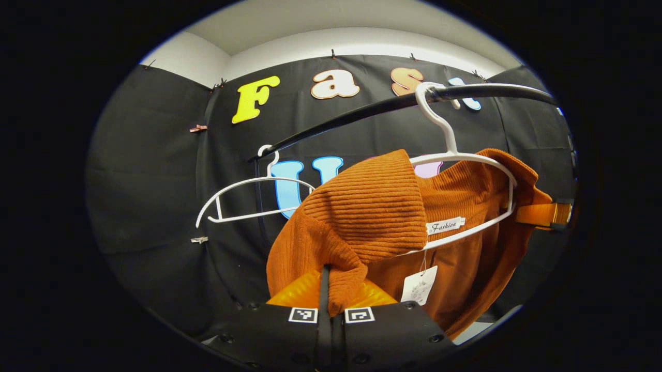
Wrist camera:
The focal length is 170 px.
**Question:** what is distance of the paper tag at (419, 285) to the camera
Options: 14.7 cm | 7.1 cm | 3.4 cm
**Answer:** 14.7 cm

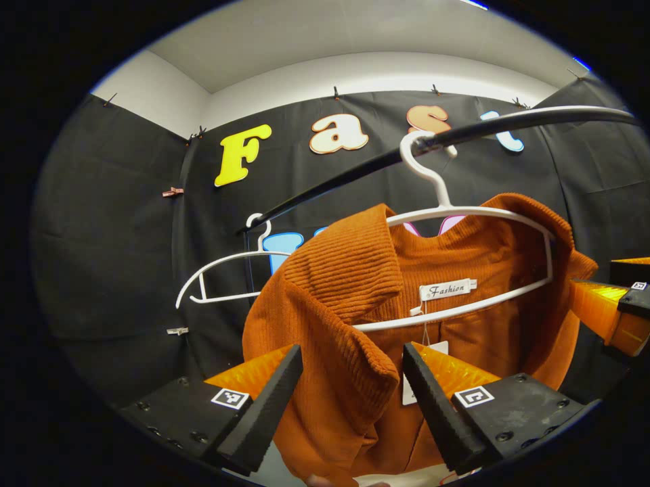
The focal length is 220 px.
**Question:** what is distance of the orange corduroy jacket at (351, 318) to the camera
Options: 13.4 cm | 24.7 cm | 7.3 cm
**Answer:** 13.4 cm

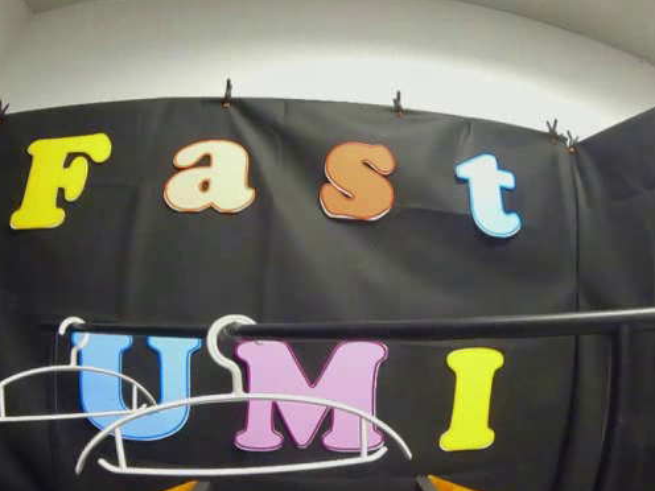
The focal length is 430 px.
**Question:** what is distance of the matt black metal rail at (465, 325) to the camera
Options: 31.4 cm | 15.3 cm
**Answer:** 31.4 cm

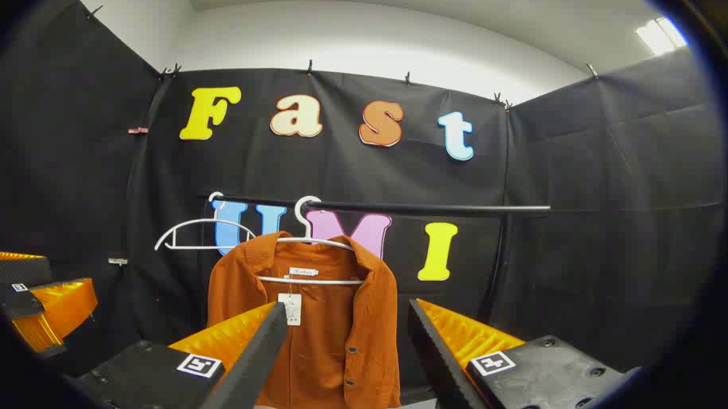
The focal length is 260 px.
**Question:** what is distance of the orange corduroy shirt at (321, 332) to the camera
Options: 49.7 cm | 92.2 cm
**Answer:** 49.7 cm

